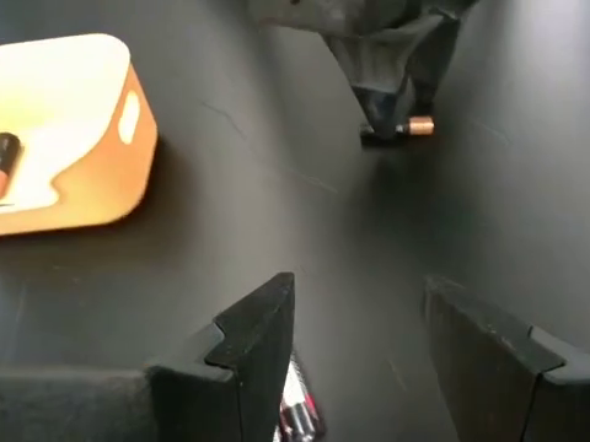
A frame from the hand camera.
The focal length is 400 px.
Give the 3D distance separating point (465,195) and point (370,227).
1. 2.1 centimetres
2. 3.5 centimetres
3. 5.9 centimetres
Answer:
3
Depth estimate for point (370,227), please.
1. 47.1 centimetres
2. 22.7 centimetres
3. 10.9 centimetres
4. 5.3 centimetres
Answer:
2
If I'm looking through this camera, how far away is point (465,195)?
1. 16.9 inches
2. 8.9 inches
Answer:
2
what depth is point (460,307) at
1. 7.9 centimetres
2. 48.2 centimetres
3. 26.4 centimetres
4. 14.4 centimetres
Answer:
1
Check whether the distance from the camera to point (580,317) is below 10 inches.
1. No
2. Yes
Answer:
2
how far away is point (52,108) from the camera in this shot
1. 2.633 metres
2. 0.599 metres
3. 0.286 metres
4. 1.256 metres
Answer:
3
